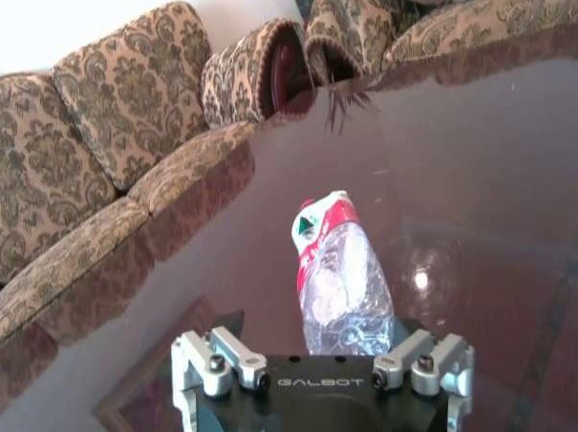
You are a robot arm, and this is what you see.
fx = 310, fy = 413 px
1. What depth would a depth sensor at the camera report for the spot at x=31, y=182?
Measured from the camera, the spot at x=31, y=182 is 132.9 cm away.
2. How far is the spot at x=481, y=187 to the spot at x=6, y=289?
Measured point to point, the spot at x=481, y=187 and the spot at x=6, y=289 are 147.3 cm apart.
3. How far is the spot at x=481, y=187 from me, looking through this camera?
In camera coordinates, the spot at x=481, y=187 has a depth of 34.1 cm.
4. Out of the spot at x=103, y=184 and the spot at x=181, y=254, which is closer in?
Looking at the spot at x=103, y=184 and the spot at x=181, y=254, what sits nearer the lens is the spot at x=181, y=254.
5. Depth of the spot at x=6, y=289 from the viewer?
The camera is separated from the spot at x=6, y=289 by 112.2 cm.
